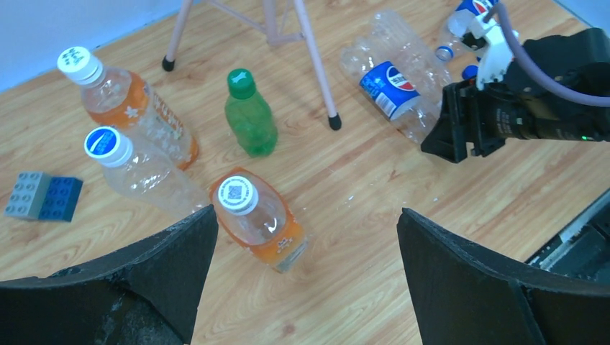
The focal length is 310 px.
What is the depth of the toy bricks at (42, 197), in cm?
43.1
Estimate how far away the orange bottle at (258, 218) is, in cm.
29.5
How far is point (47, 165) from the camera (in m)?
0.48
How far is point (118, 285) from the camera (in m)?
0.07
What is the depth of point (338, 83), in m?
0.54
